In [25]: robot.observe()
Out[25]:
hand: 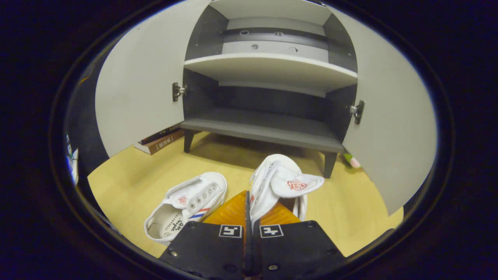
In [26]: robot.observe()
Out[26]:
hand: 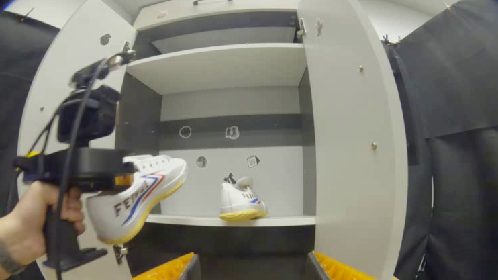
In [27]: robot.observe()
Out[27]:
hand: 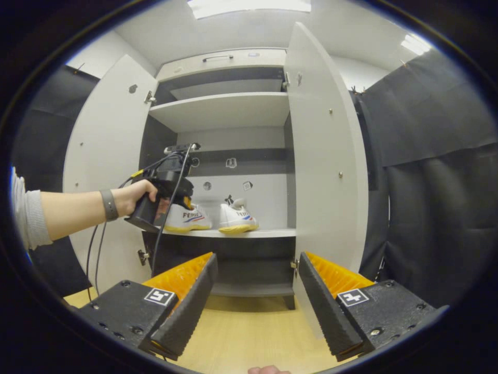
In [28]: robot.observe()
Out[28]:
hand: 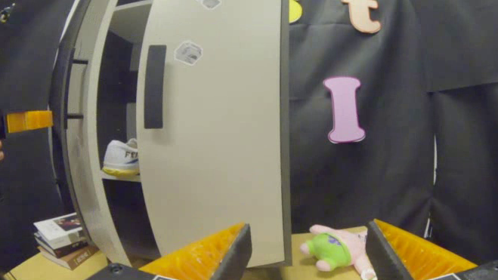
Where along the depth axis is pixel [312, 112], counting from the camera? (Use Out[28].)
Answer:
94.0 centimetres.
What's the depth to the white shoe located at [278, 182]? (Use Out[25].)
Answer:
12.7 centimetres.
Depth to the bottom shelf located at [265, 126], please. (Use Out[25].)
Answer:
31.0 centimetres.
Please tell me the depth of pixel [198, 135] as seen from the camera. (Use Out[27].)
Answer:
71.4 centimetres.
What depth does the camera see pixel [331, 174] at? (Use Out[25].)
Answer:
32.1 centimetres.
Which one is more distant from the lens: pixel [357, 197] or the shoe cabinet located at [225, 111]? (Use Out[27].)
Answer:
The shoe cabinet located at [225, 111].
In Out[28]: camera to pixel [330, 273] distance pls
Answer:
61.6 centimetres.
